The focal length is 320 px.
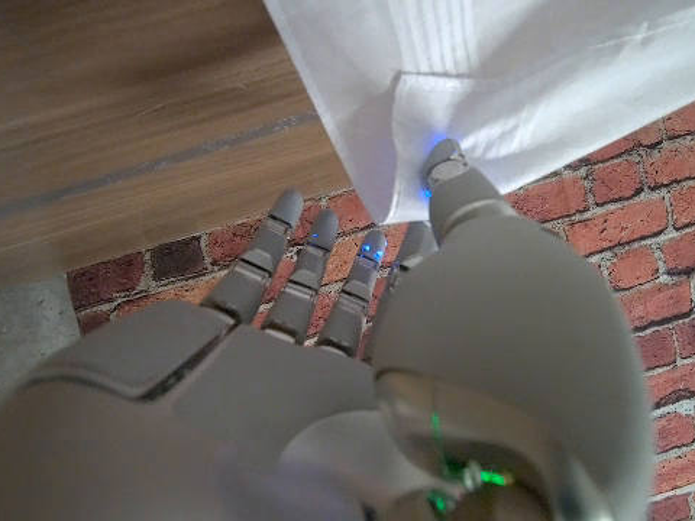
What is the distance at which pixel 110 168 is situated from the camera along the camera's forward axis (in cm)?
26.0

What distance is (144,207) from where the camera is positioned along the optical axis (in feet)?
1.167

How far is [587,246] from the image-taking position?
0.525m

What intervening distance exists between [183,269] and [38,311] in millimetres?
262

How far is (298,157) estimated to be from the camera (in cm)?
34.7

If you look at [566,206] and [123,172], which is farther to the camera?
[566,206]

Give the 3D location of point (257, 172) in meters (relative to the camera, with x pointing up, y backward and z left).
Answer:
(0.087, -0.356, 0.098)

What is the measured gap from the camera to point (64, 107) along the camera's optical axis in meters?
0.184

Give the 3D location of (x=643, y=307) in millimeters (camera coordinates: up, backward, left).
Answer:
(-74, -525, -504)

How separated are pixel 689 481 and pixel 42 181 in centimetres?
97.0

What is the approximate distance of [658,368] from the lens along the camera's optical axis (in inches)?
20.69

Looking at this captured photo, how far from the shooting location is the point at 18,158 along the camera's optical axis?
0.704 feet

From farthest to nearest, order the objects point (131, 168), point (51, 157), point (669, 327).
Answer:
point (669, 327), point (131, 168), point (51, 157)

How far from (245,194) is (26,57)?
0.859ft

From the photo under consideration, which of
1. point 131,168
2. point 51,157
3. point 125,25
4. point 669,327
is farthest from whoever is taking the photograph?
point 669,327

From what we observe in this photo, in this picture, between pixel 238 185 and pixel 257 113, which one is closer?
pixel 257 113

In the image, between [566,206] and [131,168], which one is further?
[566,206]

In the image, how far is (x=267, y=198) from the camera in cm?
45.6

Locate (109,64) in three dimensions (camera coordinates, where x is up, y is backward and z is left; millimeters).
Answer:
(88, -164, 115)

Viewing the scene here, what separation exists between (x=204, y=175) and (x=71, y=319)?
40.9 centimetres

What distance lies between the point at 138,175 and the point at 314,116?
158mm

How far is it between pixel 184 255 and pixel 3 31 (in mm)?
415

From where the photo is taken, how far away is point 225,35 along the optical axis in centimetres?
16.7
